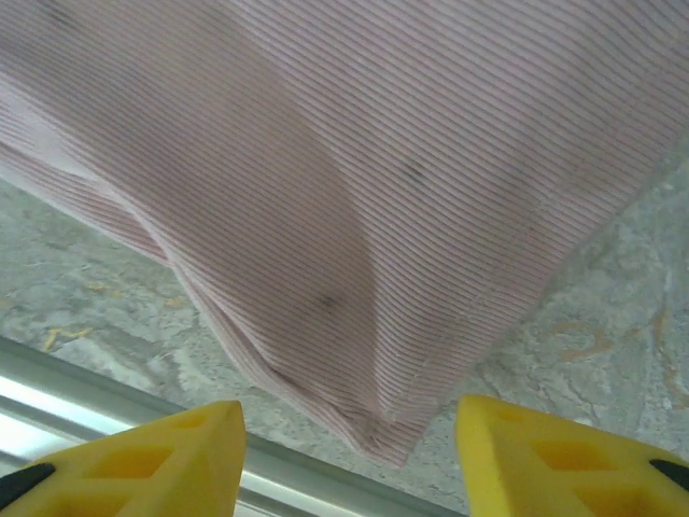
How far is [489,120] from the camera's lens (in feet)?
0.33

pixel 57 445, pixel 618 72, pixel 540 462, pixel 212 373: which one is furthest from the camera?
pixel 57 445

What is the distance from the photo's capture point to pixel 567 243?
110 millimetres

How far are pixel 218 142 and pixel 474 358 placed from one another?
95 mm

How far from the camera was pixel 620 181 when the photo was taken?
0.338ft

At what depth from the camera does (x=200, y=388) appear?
0.14 meters

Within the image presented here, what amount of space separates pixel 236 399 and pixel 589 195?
123 mm

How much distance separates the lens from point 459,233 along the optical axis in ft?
0.37

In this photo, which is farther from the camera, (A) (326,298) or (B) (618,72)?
(A) (326,298)

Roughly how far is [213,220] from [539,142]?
88 mm

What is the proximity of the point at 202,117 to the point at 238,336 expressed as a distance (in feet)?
0.21

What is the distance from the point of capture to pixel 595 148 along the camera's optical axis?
0.331ft

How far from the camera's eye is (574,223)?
10.8cm

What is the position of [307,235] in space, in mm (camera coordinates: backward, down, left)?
(-117, -7, 11)

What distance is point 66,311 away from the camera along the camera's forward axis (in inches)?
5.38

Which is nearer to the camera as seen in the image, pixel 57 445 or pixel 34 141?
pixel 34 141

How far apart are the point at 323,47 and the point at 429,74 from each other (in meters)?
0.03

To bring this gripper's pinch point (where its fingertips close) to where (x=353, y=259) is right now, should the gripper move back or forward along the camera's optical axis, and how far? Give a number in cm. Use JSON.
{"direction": "forward", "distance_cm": 2.5}

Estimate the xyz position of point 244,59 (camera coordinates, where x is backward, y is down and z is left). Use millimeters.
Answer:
(-102, -49, 25)

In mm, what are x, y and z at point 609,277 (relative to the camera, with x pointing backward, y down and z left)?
(-112, 5, -71)

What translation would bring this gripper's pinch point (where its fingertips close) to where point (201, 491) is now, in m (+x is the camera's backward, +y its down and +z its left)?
(0.024, 0.004, 0.025)

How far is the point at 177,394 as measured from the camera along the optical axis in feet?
0.47

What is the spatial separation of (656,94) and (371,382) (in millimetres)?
106

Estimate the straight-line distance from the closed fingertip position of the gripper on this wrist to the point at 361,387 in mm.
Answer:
41

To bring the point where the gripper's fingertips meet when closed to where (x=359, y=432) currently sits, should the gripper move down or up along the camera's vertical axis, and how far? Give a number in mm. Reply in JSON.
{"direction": "down", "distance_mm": 22}

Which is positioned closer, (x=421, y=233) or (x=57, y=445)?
(x=421, y=233)

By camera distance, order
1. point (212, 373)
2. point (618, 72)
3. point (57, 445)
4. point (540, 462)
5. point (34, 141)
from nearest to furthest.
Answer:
point (540, 462) → point (618, 72) → point (34, 141) → point (212, 373) → point (57, 445)
